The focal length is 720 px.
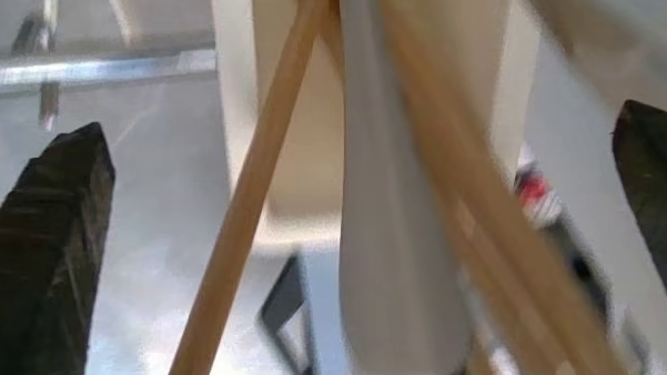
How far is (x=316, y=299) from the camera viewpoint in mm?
748

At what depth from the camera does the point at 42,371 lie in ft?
0.269

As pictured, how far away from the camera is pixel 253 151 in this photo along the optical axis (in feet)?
0.562

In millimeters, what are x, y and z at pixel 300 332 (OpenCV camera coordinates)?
(-38, 156, 784)

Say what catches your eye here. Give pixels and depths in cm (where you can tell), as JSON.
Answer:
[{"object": "silver spoon", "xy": [380, 233]}, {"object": "light-wood chopsticks", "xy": [251, 206], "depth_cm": 16.3}]

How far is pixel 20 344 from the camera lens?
0.255 feet

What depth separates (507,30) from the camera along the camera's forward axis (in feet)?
0.609

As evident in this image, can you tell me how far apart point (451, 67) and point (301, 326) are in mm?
599

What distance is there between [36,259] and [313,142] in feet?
0.435

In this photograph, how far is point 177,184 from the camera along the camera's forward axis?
0.903 meters

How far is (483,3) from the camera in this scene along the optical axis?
19.2 cm

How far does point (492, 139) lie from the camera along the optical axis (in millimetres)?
203

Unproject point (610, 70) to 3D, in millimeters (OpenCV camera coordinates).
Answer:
(54, -23, 143)
